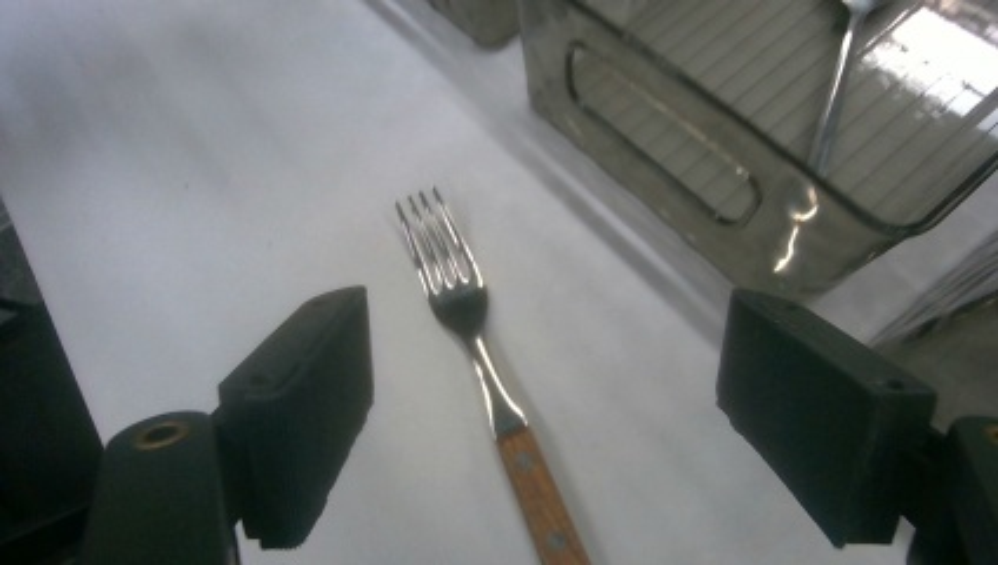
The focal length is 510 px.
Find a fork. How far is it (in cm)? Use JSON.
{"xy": [448, 271], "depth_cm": 21.8}
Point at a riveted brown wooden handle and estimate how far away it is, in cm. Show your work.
Pixel: (544, 512)
Opposite edges: (521, 510), (558, 494)
Span in the image = sqrt((558 - 521)^2 + (510 - 494)^2) = 40 px
True span: about 1.4 cm
Distance from the camera = focal length * true span / span in the image = 510 * 1.4 / 40 = 17.9 cm
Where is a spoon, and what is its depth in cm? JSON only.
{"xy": [846, 48], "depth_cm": 23.1}
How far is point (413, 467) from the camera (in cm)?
19.1
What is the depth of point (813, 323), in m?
0.082
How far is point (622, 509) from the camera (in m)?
0.178
